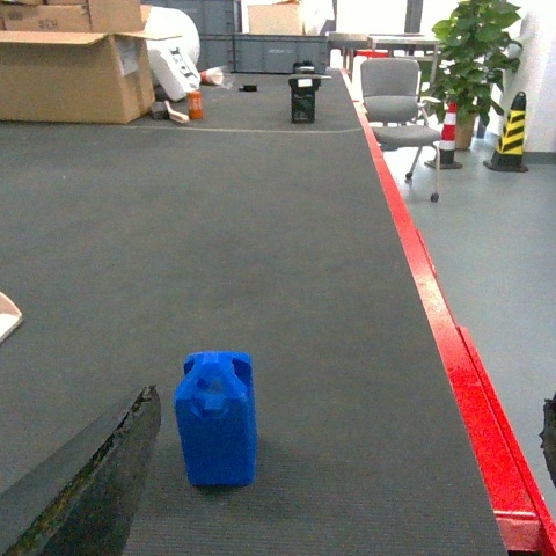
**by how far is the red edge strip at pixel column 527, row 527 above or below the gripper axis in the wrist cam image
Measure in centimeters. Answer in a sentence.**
The gripper's vertical error to the red edge strip at pixel column 527, row 527, expressed in its own frame, is 22.2 cm down.

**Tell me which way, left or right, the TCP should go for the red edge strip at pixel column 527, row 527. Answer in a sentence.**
In the photo, the red edge strip at pixel column 527, row 527 is found to the right of the gripper.

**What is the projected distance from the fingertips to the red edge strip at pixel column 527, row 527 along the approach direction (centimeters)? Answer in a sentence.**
Measured along the approach axis, the fingertips are short of the red edge strip at pixel column 527, row 527 by 11.2 cm.

